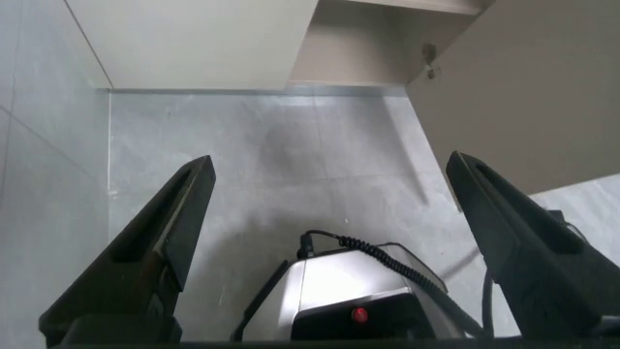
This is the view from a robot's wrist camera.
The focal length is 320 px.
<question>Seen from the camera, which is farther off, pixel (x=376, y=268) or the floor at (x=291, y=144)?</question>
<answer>The floor at (x=291, y=144)</answer>
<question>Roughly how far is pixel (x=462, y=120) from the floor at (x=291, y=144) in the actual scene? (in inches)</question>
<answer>17.5 inches</answer>
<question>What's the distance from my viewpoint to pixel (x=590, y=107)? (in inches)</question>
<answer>19.8 inches</answer>
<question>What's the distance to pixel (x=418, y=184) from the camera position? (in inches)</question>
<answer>39.1 inches</answer>
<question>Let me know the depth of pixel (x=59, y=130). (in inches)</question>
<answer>20.2 inches</answer>
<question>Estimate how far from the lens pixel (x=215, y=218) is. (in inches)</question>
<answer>31.2 inches</answer>
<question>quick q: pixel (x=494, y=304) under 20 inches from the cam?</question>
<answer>No</answer>
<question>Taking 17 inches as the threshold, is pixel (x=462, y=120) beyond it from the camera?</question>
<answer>Yes</answer>
